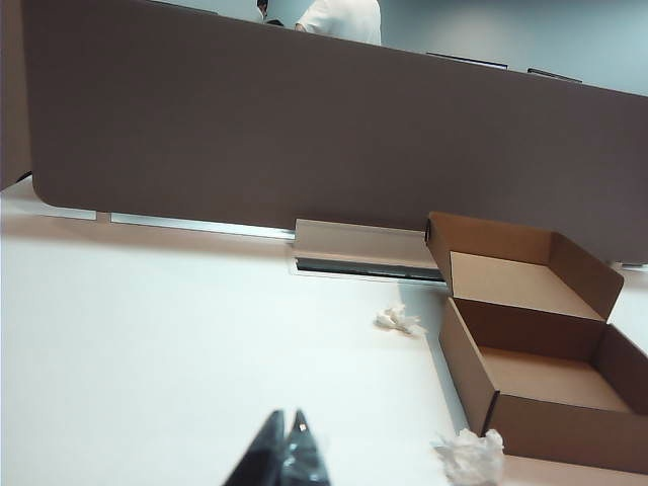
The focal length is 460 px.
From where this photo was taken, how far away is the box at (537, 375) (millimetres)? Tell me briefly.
Somewhere near 540 mm.

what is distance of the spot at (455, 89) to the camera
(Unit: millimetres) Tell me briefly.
Roughly 748 mm.

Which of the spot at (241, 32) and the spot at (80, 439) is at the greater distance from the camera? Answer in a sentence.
I'd go with the spot at (241, 32).

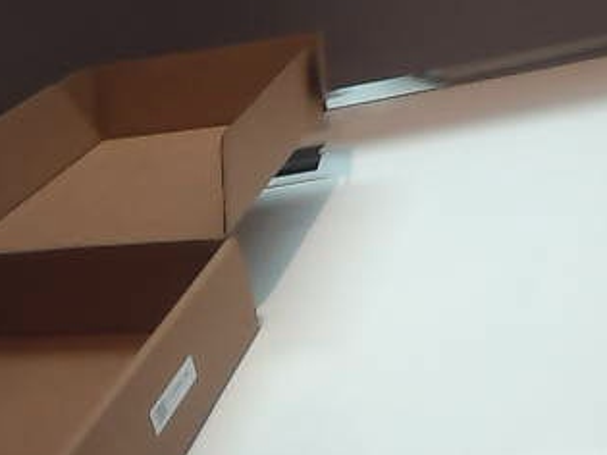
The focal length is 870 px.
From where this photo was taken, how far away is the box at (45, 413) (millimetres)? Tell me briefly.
Somewhere near 485 mm.

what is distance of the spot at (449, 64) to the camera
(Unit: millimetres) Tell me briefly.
Roughly 765 mm.

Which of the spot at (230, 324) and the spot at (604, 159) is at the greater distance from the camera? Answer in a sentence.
I'd go with the spot at (604, 159).

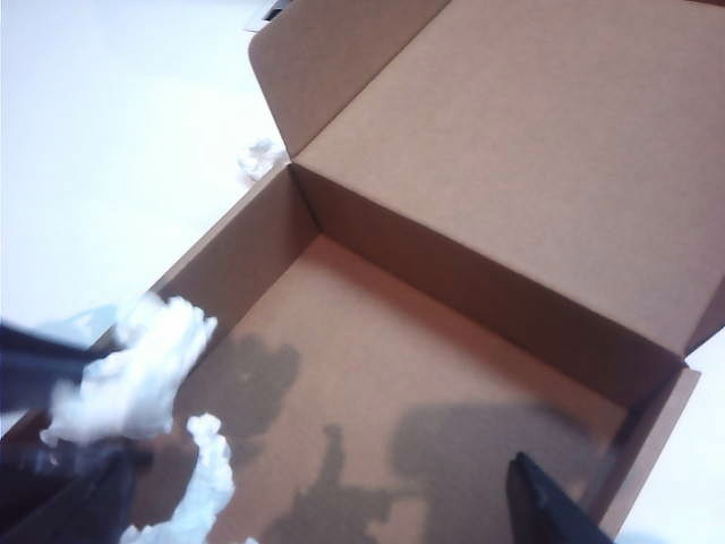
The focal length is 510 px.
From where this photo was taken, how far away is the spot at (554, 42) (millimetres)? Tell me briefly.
Somewhere near 267 mm.

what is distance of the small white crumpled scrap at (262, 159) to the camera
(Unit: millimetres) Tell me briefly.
Roughly 340 mm.

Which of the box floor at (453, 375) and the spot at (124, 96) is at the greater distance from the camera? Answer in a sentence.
I'd go with the spot at (124, 96).

